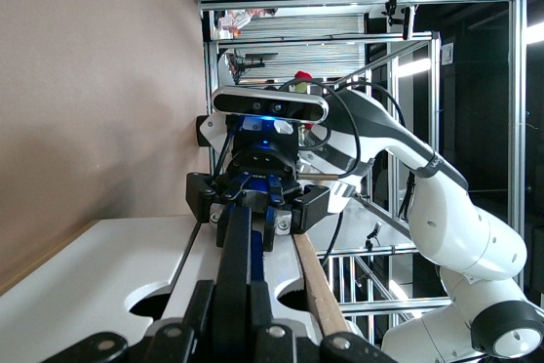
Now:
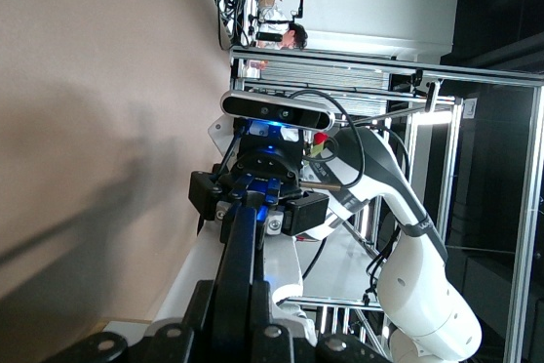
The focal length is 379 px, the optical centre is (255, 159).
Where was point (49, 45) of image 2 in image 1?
out of view
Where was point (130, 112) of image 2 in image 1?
[89, 4]
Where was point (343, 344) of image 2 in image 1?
on the gripper
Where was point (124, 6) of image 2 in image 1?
out of view
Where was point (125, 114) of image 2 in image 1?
[83, 2]
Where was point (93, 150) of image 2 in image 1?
[49, 22]
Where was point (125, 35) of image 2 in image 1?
out of view
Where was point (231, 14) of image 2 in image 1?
out of view
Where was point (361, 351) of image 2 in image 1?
on the gripper
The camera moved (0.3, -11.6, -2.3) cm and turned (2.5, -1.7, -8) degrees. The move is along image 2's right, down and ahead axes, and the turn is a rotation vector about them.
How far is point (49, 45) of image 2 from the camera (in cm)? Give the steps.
Match in image 1: out of view, so can't triangulate
Depth ≈ 26.5 cm
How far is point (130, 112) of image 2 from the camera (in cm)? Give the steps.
Match in image 1: (89, 4)
Lens distortion: small
With the camera's turn undone = (89, 4) rotated by (-2.5, 1.7, 8) degrees = (126, 5)
Parallax in y = 5 - 112 = -107 px
Pixels from centre = 5 - 159 = -154 px
Depth = (focal length * move down - pixels from centre * move ahead) / parallax = (379 * (-11.6) - (-154) * (-2.3)) / (-107) = (-4396.4 - 354.2) / (-107) = -4750.6 / (-107) = 44.4 cm
